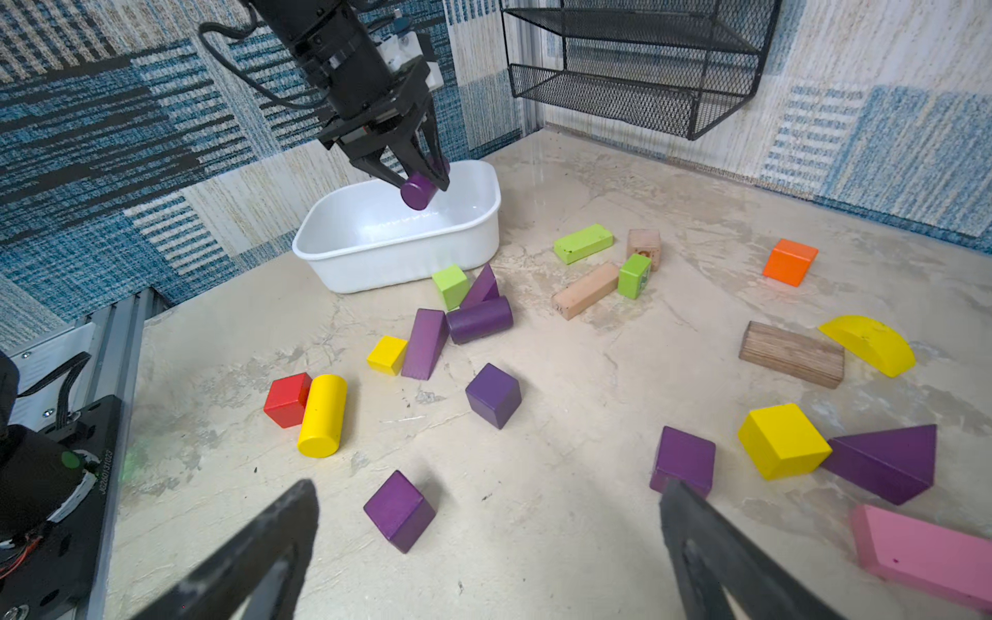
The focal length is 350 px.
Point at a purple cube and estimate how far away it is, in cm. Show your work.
Position in the image: (398, 509)
Endpoints: (378, 489), (421, 533)
Apparent span = √((421 - 378)² + (533 - 489)²) = 62 px
Real span ≈ 3.9 cm
Distance from the camera = focal length · real span / apparent span = 350 · 3.9 / 62 = 22.0 cm
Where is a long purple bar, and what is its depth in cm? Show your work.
Position in the image: (483, 319)
Endpoints: (449, 329), (511, 310)
Apparent span = √((511 - 449)² + (329 - 310)²) = 65 px
Real span ≈ 6.0 cm
Distance from the camera = focal length · real span / apparent span = 350 · 6.0 / 65 = 32.3 cm
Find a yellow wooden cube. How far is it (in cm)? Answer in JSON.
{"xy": [787, 446], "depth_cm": 20.5}
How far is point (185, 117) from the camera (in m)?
0.458
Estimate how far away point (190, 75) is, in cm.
44.4
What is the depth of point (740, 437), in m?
0.239
